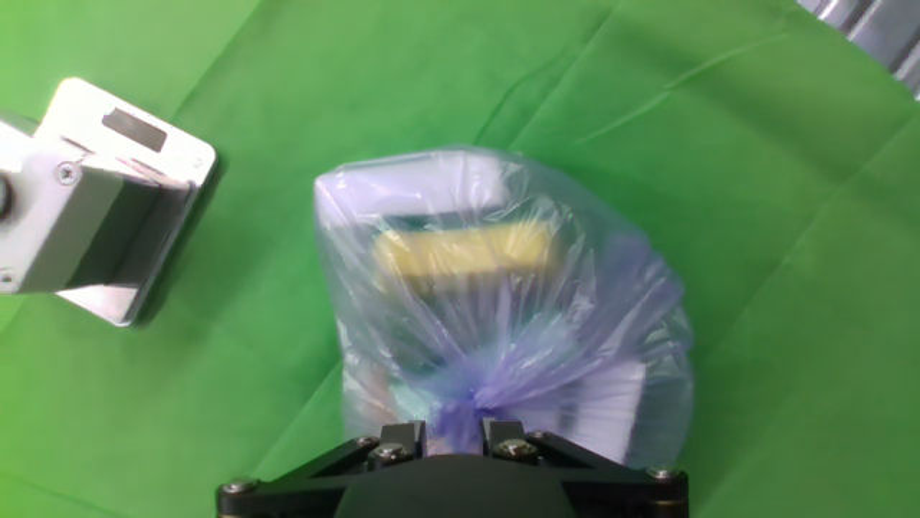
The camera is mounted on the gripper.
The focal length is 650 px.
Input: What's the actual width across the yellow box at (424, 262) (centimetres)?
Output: The yellow box at (424, 262): about 2.8 centimeters.
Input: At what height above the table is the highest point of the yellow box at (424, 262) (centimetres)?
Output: It reaches 10.6 centimeters.
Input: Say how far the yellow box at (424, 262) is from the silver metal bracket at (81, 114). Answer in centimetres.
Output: Best guess: 25.2 centimeters.
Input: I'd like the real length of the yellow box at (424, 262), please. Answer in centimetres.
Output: 8.5 centimeters or so.
